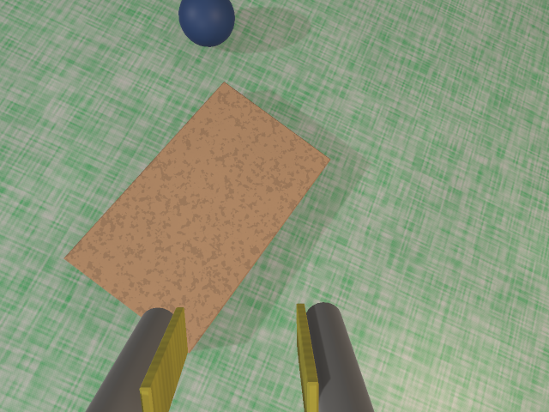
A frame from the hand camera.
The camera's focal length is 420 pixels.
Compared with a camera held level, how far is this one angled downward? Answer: 72°
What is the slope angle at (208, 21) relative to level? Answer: 48°
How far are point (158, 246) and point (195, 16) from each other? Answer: 15.6 centimeters
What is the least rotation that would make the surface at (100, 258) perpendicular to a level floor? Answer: 90°
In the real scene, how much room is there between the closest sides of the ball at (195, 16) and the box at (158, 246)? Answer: 3.2 centimeters
